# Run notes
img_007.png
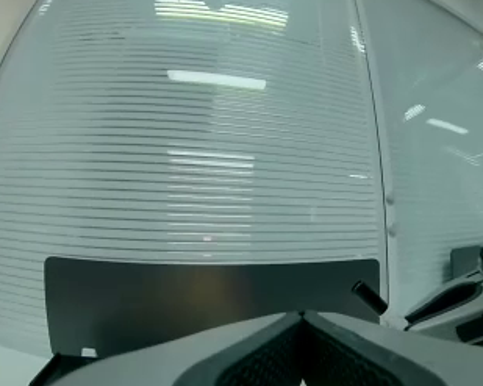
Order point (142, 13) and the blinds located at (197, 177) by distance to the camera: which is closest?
the blinds located at (197, 177)
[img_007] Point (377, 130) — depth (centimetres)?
63.1 centimeters
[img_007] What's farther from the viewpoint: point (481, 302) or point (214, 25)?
point (214, 25)
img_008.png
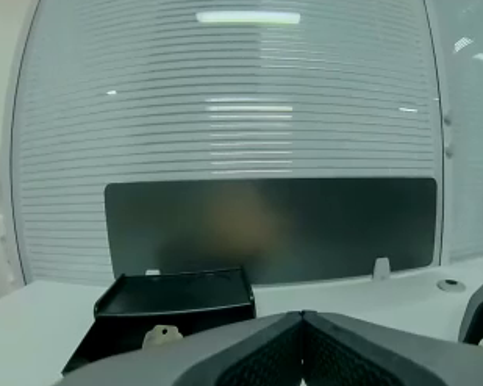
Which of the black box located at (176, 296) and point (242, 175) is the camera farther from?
point (242, 175)
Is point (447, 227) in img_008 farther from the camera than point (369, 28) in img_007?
no
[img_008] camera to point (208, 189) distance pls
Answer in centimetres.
50.6 centimeters
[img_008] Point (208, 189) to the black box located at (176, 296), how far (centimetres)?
22.2 centimeters
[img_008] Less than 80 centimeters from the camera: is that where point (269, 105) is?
yes
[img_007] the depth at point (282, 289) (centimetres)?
49.5 centimeters
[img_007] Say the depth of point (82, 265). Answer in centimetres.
47.0 centimeters
